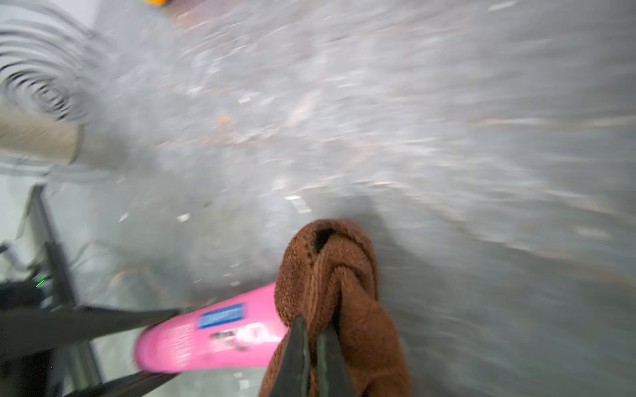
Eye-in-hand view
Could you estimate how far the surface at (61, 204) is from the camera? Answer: Estimated at 0.380m.
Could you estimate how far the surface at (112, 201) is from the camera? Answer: Estimated at 0.271m.
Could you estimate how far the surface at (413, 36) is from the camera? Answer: Estimated at 0.110m.
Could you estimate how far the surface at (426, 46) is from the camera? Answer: Estimated at 0.106m.
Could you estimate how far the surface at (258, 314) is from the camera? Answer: Estimated at 0.111m.
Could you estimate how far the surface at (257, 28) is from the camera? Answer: Estimated at 0.172m.
